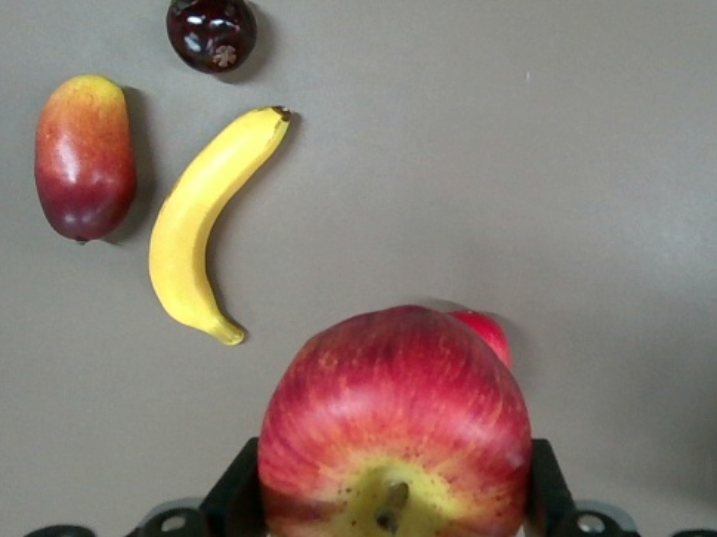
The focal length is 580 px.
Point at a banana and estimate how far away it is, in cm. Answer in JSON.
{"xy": [189, 210], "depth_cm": 42.2}
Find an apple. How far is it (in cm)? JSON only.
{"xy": [393, 443], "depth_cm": 12.9}
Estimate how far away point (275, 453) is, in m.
0.13
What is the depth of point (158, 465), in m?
0.49
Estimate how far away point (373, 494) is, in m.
0.13
